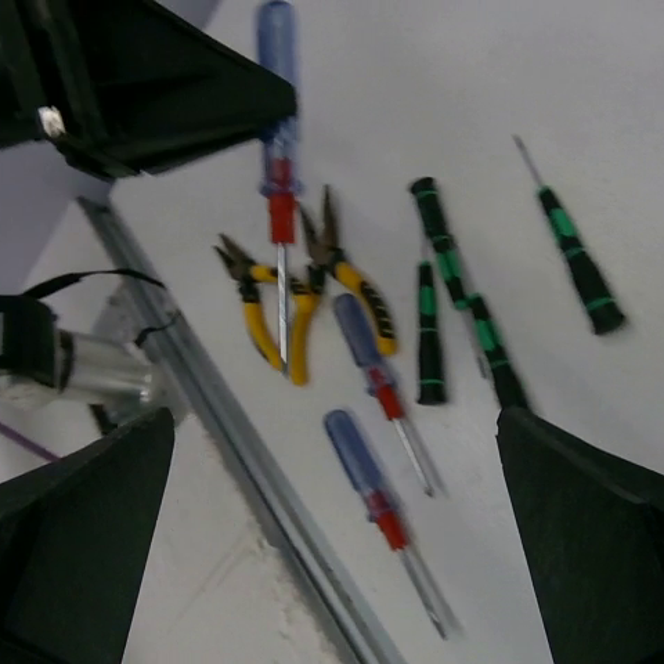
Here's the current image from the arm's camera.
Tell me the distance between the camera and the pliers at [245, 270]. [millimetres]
469 mm
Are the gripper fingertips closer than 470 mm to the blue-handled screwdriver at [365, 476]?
yes
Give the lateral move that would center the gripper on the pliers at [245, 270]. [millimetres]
77 mm to the left
